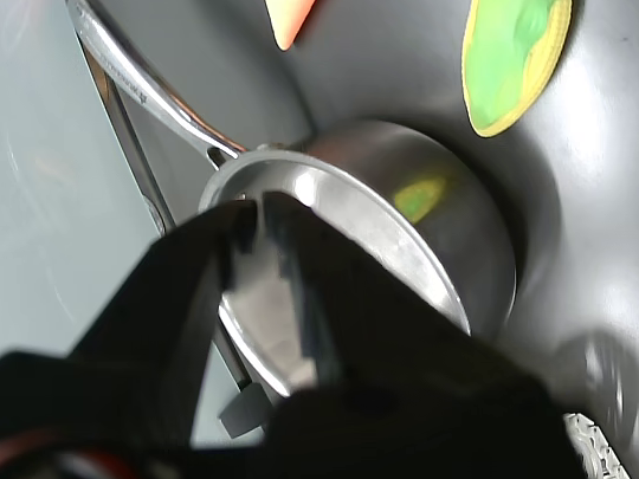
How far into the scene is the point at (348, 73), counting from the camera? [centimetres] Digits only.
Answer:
34.1
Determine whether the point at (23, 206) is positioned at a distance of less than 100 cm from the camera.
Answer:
Yep
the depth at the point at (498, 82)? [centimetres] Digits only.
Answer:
23.4
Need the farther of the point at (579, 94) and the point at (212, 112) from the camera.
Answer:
point at (212, 112)
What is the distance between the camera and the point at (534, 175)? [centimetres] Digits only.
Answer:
28.9
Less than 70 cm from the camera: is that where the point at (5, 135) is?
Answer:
Yep
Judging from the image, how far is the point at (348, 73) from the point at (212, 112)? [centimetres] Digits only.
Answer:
15.9
